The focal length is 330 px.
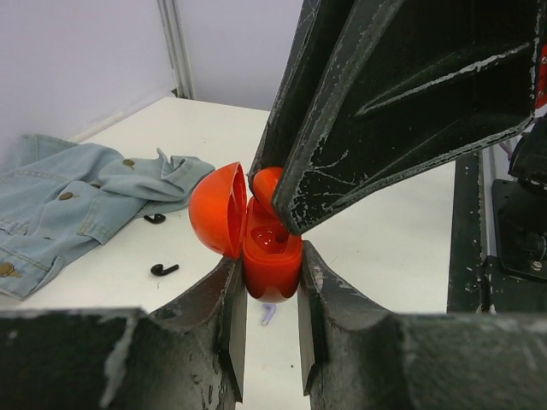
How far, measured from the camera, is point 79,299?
0.371 meters

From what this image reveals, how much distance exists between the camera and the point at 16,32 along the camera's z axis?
0.533 meters

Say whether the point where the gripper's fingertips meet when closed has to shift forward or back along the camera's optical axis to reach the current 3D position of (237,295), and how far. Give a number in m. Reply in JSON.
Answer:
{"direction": "back", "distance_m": 0.055}

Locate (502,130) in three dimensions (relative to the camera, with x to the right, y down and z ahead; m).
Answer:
(0.067, -0.022, 0.099)

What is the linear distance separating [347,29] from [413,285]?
1.143 ft

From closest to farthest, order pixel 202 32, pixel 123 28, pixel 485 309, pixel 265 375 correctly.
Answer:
pixel 265 375
pixel 485 309
pixel 123 28
pixel 202 32

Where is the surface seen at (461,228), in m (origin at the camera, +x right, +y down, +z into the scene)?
(0.251, 0.033, 0.454)

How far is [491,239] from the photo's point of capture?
16.69 inches

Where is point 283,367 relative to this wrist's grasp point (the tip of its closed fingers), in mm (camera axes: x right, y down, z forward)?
(7, 131, 156)

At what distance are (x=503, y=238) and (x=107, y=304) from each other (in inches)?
18.82

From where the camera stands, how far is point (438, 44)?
3.54 inches

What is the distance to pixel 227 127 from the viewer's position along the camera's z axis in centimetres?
70.9

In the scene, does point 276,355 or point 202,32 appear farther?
point 202,32

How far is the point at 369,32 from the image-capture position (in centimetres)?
7.8

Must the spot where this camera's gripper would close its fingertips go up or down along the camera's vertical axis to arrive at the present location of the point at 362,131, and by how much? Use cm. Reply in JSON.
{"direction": "up", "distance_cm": 3.9}

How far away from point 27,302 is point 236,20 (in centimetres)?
67.5

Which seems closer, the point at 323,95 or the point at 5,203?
the point at 323,95

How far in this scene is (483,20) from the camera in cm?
8.9

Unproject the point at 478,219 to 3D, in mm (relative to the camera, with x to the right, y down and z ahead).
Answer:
(284, 21, 471)

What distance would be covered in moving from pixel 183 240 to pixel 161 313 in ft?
1.259

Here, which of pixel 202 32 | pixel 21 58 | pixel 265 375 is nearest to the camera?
pixel 265 375

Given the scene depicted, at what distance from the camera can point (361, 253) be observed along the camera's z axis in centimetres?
41.6

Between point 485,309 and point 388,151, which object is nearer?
point 388,151

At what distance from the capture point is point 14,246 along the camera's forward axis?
38.3cm

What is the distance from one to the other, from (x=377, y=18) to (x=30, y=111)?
0.692 meters

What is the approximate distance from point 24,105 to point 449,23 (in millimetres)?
693

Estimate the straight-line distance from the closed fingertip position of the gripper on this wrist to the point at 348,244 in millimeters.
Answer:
294
